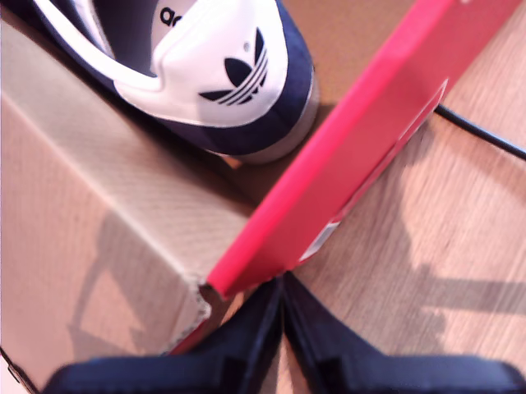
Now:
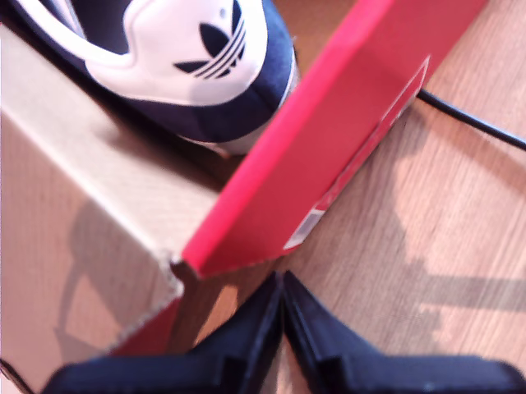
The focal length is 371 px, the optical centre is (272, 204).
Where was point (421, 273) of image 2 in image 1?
[433, 288]
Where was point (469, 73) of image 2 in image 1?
[487, 90]
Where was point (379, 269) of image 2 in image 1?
[391, 282]
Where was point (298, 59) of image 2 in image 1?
[317, 72]
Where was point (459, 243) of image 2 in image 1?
[473, 259]
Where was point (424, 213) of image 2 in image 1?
[438, 228]
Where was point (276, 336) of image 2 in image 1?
on the gripper
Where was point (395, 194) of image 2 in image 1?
[410, 207]
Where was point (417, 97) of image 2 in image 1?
[435, 112]
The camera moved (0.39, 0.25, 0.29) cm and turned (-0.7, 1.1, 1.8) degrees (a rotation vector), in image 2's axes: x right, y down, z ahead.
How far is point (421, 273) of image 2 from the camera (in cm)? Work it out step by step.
In image 1: (433, 288)
Lens distortion: small
With the camera's turn undone = (433, 288) rotated by (0.7, -1.1, -1.8) degrees = (427, 278)
Parallax in x = 427 - 421 = 6 px, too small to triangulate
Estimated depth: about 17.3 cm
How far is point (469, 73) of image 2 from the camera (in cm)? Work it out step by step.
In image 1: (487, 90)
Lens distortion: small
With the camera's turn undone = (487, 90) rotated by (0.7, -1.1, -1.8) degrees = (475, 80)
Parallax in y = 80 - 73 = 7 px, too small to triangulate
Estimated depth: about 17.3 cm
